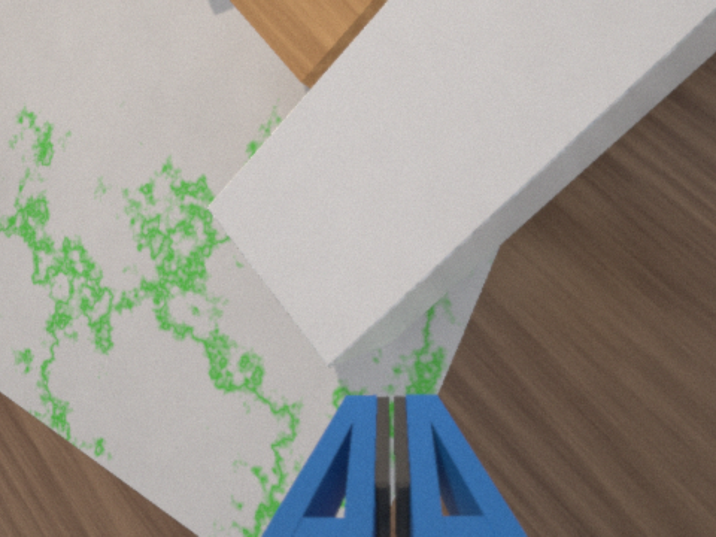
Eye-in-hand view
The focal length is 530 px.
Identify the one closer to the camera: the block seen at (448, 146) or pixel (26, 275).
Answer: the block seen at (448, 146)
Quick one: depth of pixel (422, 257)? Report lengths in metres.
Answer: 0.111 metres
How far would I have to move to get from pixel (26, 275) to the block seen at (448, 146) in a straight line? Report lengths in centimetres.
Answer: 19.3 centimetres
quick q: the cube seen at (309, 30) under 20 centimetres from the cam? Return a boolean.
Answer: true
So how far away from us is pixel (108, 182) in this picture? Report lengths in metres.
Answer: 0.204 metres
